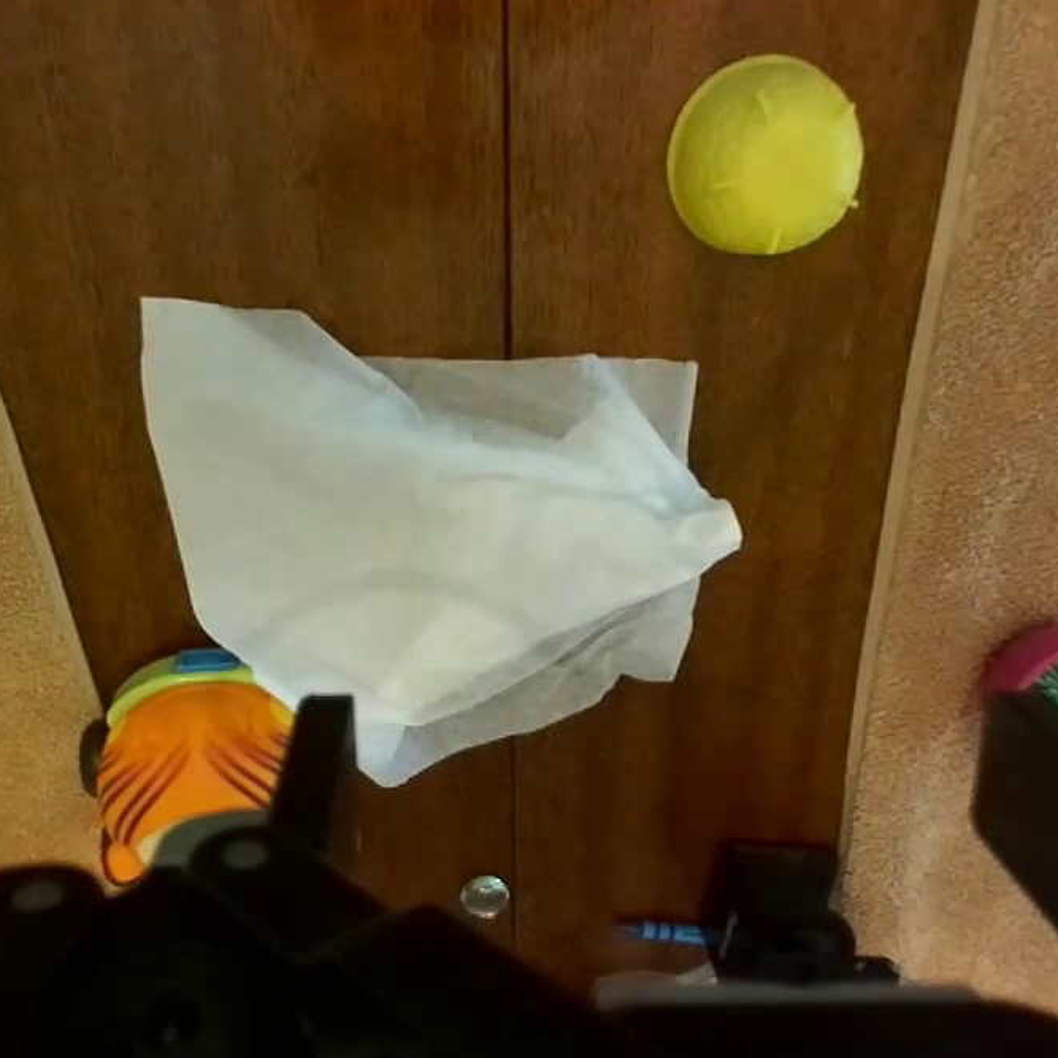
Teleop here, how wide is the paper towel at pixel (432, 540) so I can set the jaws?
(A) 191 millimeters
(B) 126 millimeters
(A) 191 millimeters
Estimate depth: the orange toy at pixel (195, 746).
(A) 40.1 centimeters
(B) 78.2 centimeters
(A) 40.1 centimeters
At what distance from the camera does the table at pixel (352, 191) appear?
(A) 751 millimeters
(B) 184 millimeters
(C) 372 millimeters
(C) 372 millimeters
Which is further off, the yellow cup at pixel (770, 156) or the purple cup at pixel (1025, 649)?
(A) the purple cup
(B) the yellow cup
(A) the purple cup
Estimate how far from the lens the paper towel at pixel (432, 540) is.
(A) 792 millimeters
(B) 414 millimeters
(B) 414 millimeters
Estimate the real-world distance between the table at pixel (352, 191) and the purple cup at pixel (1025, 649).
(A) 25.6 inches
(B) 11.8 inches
(B) 11.8 inches
